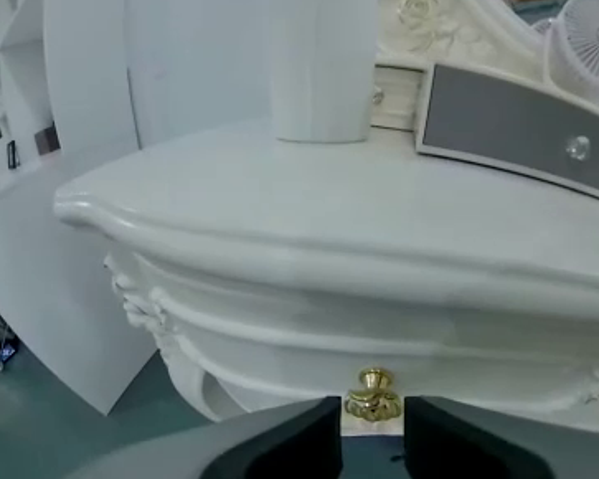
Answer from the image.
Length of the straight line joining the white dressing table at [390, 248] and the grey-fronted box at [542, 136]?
Looks like 17.1 cm.
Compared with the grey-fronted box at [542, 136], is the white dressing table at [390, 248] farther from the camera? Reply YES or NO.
NO
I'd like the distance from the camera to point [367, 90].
Around 19.0 cm.
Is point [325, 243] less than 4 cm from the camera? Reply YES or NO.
NO
